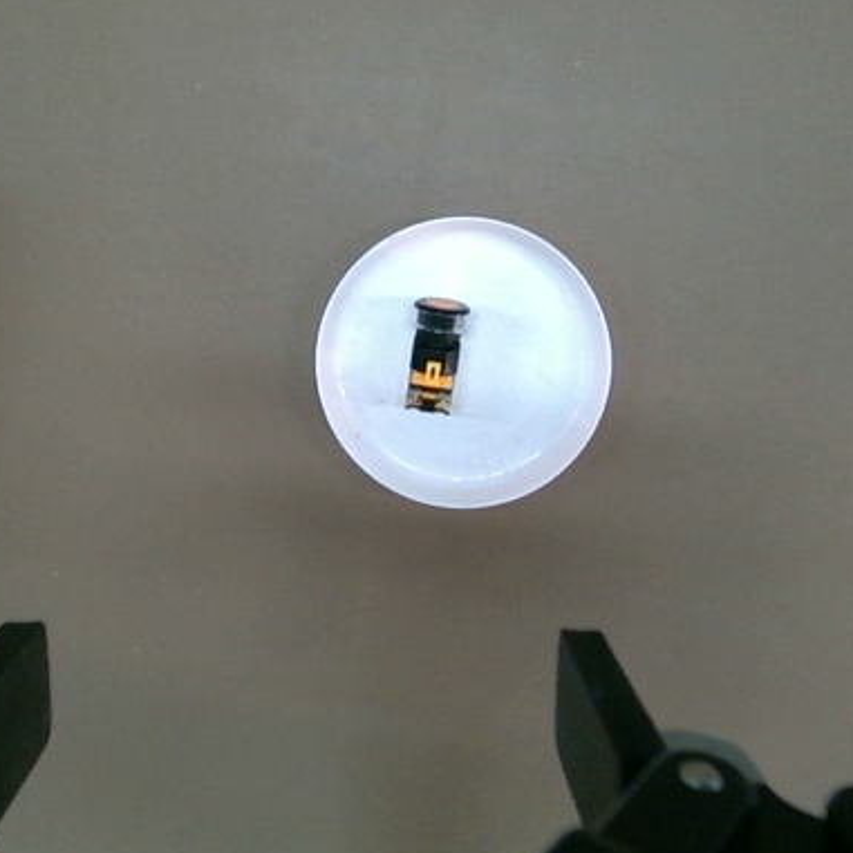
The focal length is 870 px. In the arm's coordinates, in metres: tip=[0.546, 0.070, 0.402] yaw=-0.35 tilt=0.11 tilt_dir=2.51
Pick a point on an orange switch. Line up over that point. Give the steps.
Orange switch: pixel (433, 352)
Where the gripper would land: (411, 378)
Error right in the picture ≈ 0.014 m
Error up in the picture ≈ 0.017 m
Picture right, in the arm's axes = (cos(yaw), sin(yaw)) = (cos(-0.35), sin(-0.35)) = (0.939, -0.343)
Picture up, in the arm's axes = (-sin(yaw), cos(yaw)) = (0.343, 0.939)
Move = error right × picture right + error up × picture up = 0.014 × (0.939, -0.343) + 0.017 × (0.343, 0.939) = (0.019, 0.011) m
Target = tip + move = (0.546, 0.070) + (0.019, 0.011) = (0.565, 0.081) m
Distance to move = √(0.019² + 0.011²) = 0.022 m
Lined up already (within 0.02 m)? 0.022 ≥ 0.02, so no
